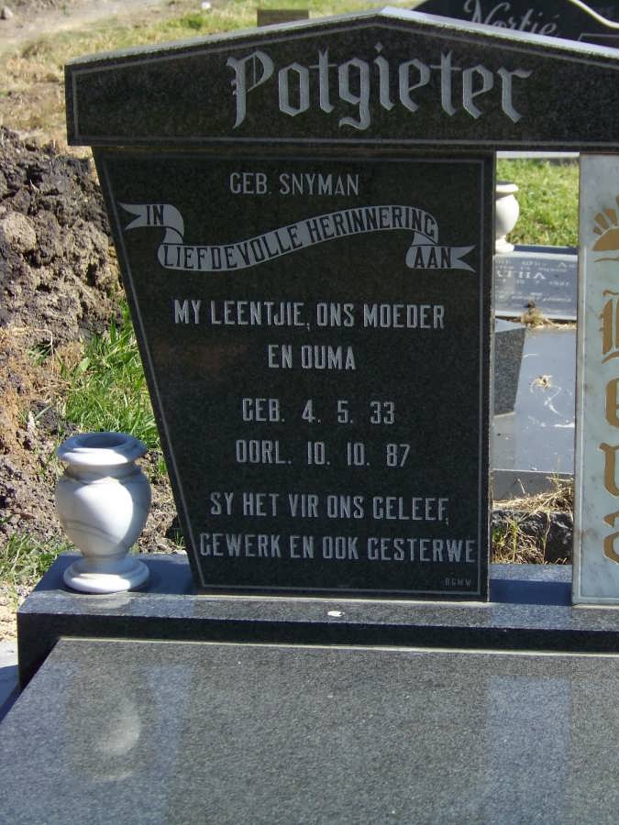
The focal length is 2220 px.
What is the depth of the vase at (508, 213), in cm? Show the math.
Endpoints: (507, 182), (507, 253)
Actual span ~ 19.7 cm
Apparent span = 253 - 182 = 71 px
Depth = focal length * actual span / apparent span = 2220 * 19.7 / 71 = 616.0 cm
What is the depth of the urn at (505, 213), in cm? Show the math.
Endpoints: (507, 182), (507, 252)
Actual span ~ 19.6 cm
Apparent span = 252 - 182 = 70 px
Depth = focal length * actual span / apparent span = 2220 * 19.6 / 70 = 621.6 cm
